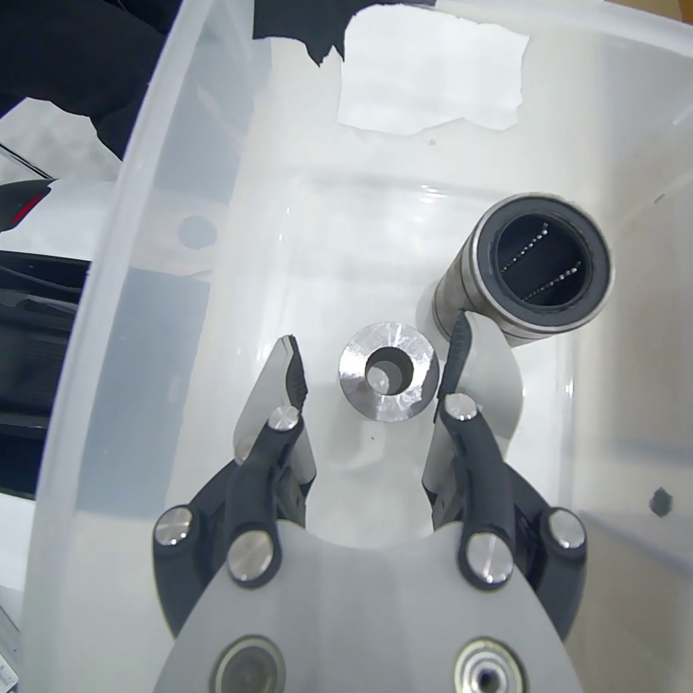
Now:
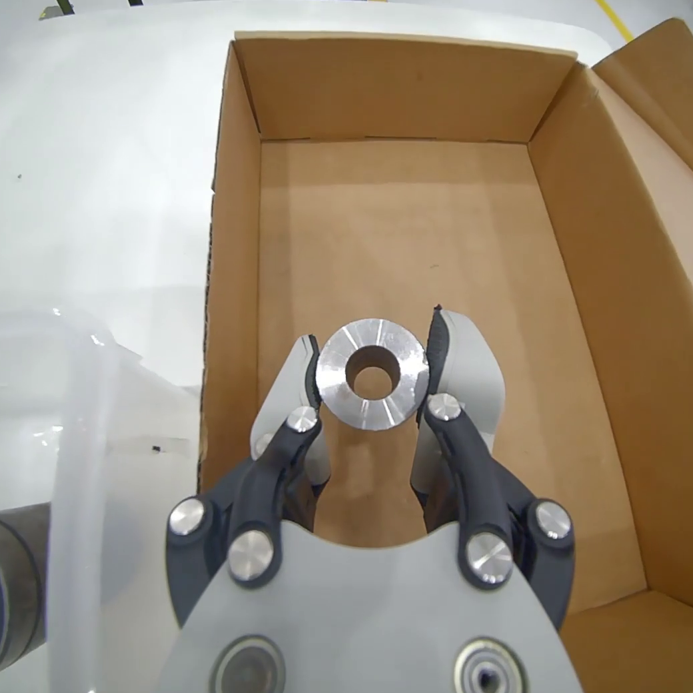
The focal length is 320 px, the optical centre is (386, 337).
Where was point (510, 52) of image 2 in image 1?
out of view
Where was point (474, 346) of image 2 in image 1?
moved
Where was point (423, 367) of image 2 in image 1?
moved
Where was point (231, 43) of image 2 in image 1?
out of view
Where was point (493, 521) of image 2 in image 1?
on the gripper
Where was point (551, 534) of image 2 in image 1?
on the gripper
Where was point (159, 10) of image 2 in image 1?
out of view
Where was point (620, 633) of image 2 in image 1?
out of view
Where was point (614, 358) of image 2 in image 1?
out of view
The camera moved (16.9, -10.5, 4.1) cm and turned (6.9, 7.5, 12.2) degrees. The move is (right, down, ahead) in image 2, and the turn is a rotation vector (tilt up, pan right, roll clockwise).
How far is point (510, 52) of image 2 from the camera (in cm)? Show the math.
Match in image 1: out of view, so can't triangulate
Depth ≈ 17.7 cm
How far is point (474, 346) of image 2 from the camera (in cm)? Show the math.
Match in image 1: it moved, so can't triangulate
Depth ≈ 10.6 cm
